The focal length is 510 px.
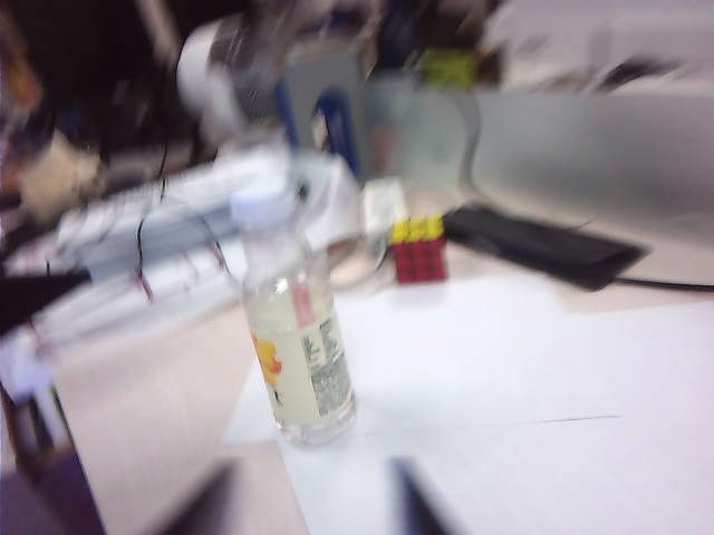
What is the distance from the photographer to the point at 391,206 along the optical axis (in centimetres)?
67.7

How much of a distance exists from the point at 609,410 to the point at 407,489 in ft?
0.522

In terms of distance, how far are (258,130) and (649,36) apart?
26.56 inches

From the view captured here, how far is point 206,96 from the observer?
95.2 cm

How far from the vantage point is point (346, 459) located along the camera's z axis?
369 mm

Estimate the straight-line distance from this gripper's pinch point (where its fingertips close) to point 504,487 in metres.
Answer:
0.275

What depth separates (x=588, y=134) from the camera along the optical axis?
0.599 metres

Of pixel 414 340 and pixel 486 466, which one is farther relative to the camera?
pixel 414 340

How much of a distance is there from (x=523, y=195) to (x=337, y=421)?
459 millimetres

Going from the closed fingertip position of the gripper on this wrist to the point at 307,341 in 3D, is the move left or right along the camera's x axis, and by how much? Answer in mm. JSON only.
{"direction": "left", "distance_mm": 29}

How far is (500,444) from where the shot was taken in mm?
359

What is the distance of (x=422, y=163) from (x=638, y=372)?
529 millimetres

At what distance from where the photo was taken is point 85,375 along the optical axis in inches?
20.25

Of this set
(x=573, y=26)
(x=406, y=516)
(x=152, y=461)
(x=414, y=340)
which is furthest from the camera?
(x=573, y=26)

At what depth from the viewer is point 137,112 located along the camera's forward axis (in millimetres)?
1240

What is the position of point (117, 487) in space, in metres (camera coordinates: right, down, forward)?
(-0.184, 0.166, 0.382)

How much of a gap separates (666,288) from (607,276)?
52 millimetres

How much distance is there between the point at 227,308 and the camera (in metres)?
0.587

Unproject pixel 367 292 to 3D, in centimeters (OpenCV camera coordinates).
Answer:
(0.5, 3.0, 57.1)

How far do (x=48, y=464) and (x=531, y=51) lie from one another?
87.6cm

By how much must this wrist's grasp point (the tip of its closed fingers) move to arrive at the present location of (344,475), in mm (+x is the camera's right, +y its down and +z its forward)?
(-5, 110, 261)

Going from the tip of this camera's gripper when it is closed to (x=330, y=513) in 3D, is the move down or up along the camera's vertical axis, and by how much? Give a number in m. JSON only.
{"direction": "down", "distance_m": 0.123}

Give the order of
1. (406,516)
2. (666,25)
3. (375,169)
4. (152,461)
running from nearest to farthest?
(406,516) → (152,461) → (666,25) → (375,169)

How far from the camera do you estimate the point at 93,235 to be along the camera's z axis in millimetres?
639

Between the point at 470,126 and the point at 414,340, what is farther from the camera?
the point at 470,126

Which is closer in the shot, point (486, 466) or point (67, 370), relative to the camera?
point (486, 466)

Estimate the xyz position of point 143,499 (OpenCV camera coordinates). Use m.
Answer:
(-0.158, 0.168, 0.367)
